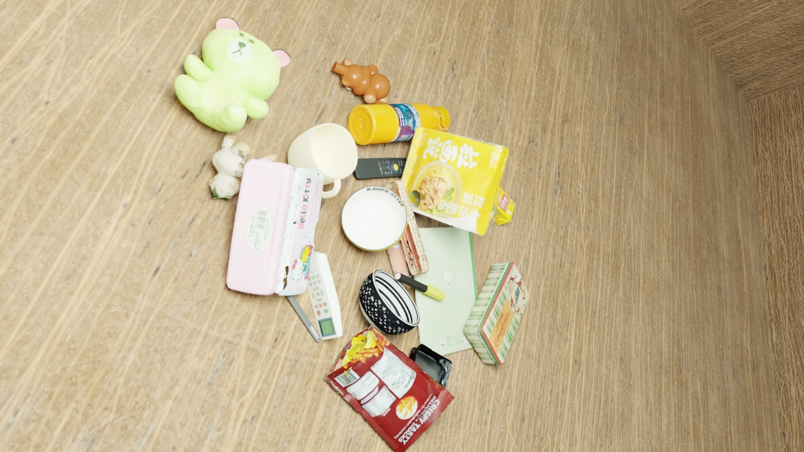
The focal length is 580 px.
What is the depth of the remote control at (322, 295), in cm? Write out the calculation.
Edges: (312, 253), (335, 338)
Real span parallel to the image plane ≈ 14.5 cm
Span in pixels = √((335 - 312)² + (338 - 253)²) = 88 px
Distance = focal length × real span / span in pixels = 580 × 14.5 / 88 = 95.6 cm
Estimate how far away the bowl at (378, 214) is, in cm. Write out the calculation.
Edges: (373, 185), (373, 252)
Real span parallel to the image plane ≈ 11.9 cm
Span in pixels = 252 - 185 = 67 px
Distance = focal length × real span / span in pixels = 580 × 11.9 / 67 = 103.0 cm
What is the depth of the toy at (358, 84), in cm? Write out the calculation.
Edges: (334, 63), (386, 102)
Real span parallel to the image plane ≈ 12.9 cm
Span in pixels = √((386 - 334)² + (102 - 63)²) = 65 px
Distance = focal length × real span / span in pixels = 580 × 12.9 / 65 = 115.1 cm
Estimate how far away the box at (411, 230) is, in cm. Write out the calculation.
Edges: (387, 183), (414, 276)
Real span parallel to the image plane ≈ 18.1 cm
Span in pixels = √((414 - 387)² + (276 - 183)²) = 97 px
Distance = focal length × real span / span in pixels = 580 × 18.1 / 97 = 108.2 cm
